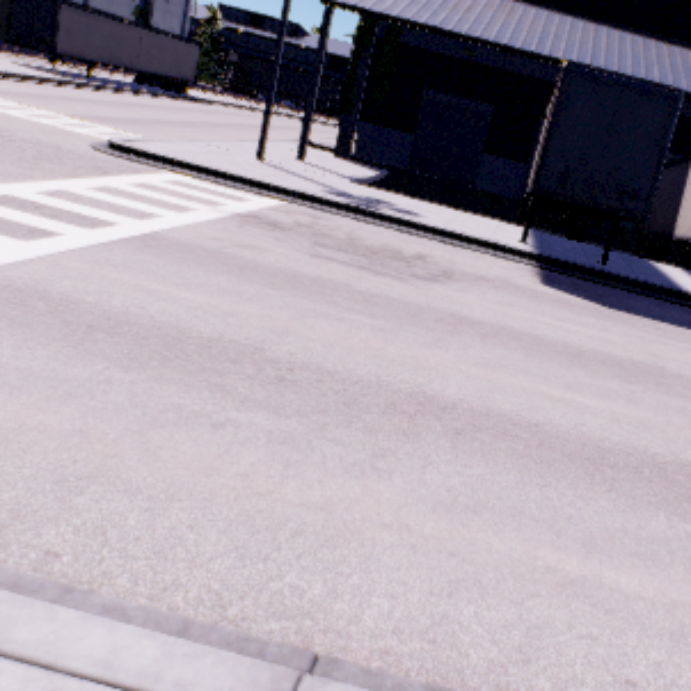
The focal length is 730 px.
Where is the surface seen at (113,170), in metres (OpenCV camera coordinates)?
(-4.91, -3.88, 17.07)

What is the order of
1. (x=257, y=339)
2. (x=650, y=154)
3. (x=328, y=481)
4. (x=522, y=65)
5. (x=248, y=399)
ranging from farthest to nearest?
1. (x=522, y=65)
2. (x=650, y=154)
3. (x=257, y=339)
4. (x=248, y=399)
5. (x=328, y=481)

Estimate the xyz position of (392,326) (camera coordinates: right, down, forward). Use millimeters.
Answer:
(681, -276, 9841)

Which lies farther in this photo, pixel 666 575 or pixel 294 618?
pixel 666 575

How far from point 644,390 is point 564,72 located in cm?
833

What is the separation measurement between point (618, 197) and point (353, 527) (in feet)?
39.9

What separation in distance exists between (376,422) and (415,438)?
1.33 feet

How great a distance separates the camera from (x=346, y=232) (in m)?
16.1

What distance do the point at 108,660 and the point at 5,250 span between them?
743 centimetres

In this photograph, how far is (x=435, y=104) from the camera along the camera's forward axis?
100ft

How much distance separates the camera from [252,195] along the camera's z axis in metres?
18.1

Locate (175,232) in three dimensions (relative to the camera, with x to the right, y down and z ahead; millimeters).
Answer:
(-2648, -1868, 12501)

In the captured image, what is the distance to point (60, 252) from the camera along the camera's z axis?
32.8ft

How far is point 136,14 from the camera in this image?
8354 centimetres

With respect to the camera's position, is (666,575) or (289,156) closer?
(666,575)

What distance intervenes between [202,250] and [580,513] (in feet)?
25.3

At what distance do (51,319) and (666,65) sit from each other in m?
24.0

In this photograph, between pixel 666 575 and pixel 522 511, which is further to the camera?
pixel 522 511

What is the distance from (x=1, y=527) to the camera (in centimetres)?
451

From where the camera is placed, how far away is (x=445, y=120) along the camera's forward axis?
30.6 metres

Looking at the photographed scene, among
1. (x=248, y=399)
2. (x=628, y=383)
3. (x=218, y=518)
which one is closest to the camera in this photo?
(x=218, y=518)

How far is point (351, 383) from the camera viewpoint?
7568 mm

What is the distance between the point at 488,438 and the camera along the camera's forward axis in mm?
6866
